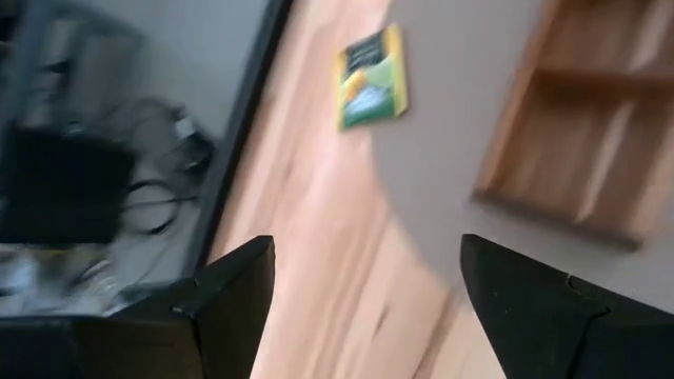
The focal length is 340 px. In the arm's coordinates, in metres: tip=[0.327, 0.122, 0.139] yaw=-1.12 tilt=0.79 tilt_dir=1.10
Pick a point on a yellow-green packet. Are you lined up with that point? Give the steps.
Yellow-green packet: at (369, 64)
Where the gripper would land, going straight down: (468, 266)
Gap right in the picture ≈ -0.061 m
Gap up in the picture ≈ 0.166 m
Picture right, in the arm's axes = (cos(yaw), sin(yaw)) = (cos(-1.12), sin(-1.12)) = (0.436, -0.900)
Picture up, in the arm's axes = (-sin(yaw), cos(yaw)) = (0.900, 0.436)
Move = gap right × picture right + gap up × picture up = -0.061 × (0.436, -0.900) + 0.166 × (0.900, 0.436) = (0.123, 0.127) m
Goal = tip + move = (0.327, 0.122) + (0.123, 0.127) = (0.450, 0.249) m
Distance to move = √(0.123² + 0.127²) = 0.177 m
Lined up (within 0.02 m)? 0.177 ≥ 0.02, so no
